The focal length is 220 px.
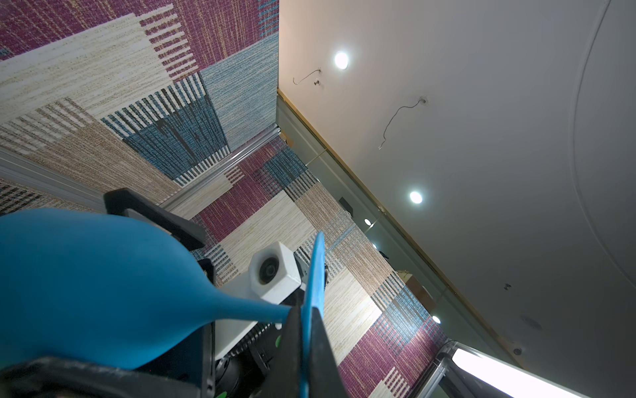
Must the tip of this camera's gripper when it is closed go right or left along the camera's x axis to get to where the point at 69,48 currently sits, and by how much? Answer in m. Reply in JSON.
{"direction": "left", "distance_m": 0.347}

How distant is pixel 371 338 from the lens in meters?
0.781

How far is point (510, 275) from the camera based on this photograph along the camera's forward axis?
1.930 meters

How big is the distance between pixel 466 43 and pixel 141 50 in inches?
61.69

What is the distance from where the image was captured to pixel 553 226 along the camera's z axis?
146.5 cm

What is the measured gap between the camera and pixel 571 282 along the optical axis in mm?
1588

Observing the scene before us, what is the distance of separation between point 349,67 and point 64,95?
6.466 feet

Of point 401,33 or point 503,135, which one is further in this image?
point 401,33

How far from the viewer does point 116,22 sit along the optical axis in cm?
33.5

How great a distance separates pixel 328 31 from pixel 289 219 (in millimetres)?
1745

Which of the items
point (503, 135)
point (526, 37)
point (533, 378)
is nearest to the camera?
point (533, 378)

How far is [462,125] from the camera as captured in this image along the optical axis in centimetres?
152.4

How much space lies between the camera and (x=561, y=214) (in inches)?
55.04

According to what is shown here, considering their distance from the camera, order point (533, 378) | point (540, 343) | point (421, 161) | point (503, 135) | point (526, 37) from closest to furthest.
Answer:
1. point (533, 378)
2. point (526, 37)
3. point (503, 135)
4. point (421, 161)
5. point (540, 343)

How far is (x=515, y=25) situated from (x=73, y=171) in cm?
177.3

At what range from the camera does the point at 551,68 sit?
1069 mm

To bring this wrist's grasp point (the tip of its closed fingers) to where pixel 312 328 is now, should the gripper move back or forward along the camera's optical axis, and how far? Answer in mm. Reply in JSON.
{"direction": "back", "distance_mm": 18}

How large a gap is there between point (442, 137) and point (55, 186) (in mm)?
1992

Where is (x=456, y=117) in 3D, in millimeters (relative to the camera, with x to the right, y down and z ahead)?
(1022, -486, 1520)

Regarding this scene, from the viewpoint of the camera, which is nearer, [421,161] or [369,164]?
[421,161]

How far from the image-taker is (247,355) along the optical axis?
0.237m

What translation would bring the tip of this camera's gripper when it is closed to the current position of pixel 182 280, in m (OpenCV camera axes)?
(-0.060, -0.012, 0.010)

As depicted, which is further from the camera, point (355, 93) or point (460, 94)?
point (355, 93)

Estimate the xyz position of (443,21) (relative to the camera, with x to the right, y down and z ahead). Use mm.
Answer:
(776, -923, 1271)

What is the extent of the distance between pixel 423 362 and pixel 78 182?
1.119 metres

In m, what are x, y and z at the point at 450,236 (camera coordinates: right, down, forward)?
(1.410, 0.397, 2.192)

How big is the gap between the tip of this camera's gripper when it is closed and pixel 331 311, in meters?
0.774
